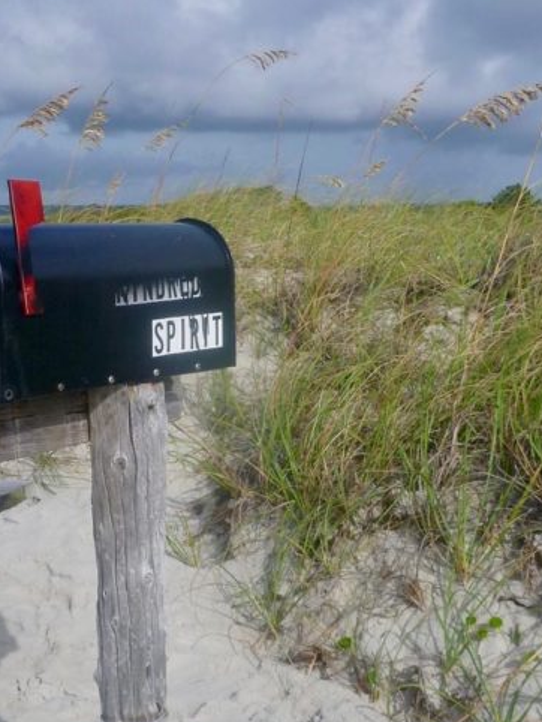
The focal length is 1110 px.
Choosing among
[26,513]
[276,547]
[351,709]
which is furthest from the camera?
[26,513]

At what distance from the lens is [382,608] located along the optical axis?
4.17m

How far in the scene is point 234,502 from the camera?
4.74m

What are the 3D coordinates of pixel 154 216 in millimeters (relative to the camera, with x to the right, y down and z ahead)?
(-756, -935, 7227)

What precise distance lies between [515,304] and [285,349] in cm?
108

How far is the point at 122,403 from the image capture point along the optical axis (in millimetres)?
2383

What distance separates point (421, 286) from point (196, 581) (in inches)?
76.0

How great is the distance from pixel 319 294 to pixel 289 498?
1.46 meters

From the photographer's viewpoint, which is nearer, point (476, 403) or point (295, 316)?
point (476, 403)

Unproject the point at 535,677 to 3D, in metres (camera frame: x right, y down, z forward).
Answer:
(0.88, 1.06, 3.78)

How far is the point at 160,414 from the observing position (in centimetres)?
247

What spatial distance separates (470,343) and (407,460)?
25.7 inches

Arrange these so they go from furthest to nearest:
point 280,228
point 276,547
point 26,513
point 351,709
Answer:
1. point 280,228
2. point 26,513
3. point 276,547
4. point 351,709

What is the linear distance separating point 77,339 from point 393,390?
262 centimetres

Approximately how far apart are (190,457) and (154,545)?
2711mm

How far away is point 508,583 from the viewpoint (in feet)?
13.4

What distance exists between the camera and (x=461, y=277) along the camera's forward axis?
18.1 feet

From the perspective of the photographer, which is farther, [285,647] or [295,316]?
[295,316]

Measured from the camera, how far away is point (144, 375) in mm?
2343

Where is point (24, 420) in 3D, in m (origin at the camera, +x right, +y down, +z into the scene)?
(-0.50, 0.12, 2.23)

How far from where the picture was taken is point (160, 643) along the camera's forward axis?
2.50 metres

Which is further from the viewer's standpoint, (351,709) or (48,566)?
(48,566)

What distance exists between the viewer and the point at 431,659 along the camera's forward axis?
3944 mm
